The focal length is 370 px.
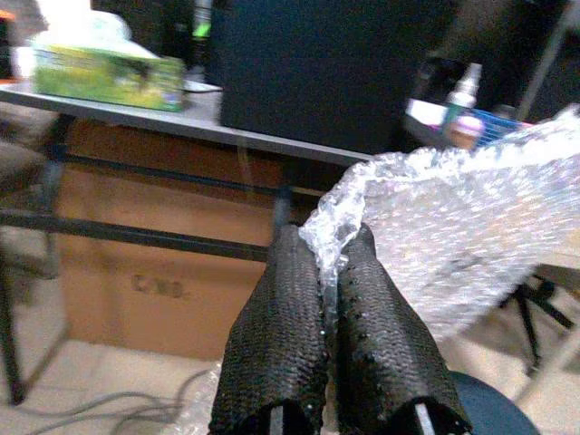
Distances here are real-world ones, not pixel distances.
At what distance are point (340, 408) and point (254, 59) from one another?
511 millimetres

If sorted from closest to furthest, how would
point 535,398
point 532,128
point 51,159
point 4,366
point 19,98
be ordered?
1. point 532,128
2. point 19,98
3. point 51,159
4. point 4,366
5. point 535,398

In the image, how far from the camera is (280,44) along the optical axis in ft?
1.639

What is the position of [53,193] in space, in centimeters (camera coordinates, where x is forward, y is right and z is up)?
(63.1, -41.2, 3.3)

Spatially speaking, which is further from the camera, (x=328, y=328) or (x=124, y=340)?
(x=124, y=340)

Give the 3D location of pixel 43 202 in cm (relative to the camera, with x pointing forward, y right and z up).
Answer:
(63.2, -43.0, 1.7)

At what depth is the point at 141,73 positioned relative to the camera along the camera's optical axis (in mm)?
530

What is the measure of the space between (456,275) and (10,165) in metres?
1.054

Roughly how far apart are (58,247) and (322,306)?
927 mm

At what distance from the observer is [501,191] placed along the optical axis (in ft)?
0.485

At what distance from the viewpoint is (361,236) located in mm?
82

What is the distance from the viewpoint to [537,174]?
15.0 centimetres

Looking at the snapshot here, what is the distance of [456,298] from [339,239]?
0.103 m

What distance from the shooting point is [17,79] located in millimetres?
517

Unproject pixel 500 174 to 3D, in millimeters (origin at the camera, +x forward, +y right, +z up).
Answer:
(145, 83, 15)

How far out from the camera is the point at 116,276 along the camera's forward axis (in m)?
0.856

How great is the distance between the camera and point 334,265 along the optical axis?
0.075 metres

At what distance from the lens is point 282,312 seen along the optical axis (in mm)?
61

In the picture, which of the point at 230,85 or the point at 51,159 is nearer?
the point at 230,85

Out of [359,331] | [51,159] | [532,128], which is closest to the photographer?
[359,331]

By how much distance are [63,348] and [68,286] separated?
0.186m

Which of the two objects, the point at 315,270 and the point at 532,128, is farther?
the point at 532,128
